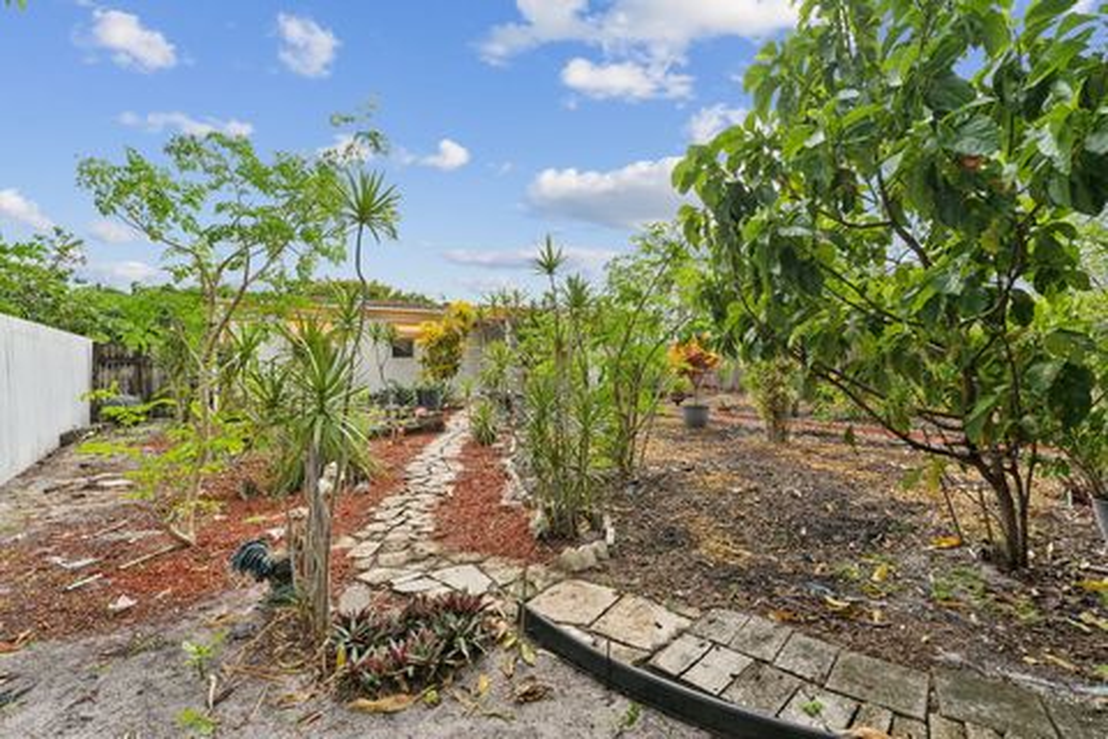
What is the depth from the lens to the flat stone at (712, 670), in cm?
224.2
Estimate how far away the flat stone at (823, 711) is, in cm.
199.5
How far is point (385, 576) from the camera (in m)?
3.352
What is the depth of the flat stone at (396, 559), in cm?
362.0
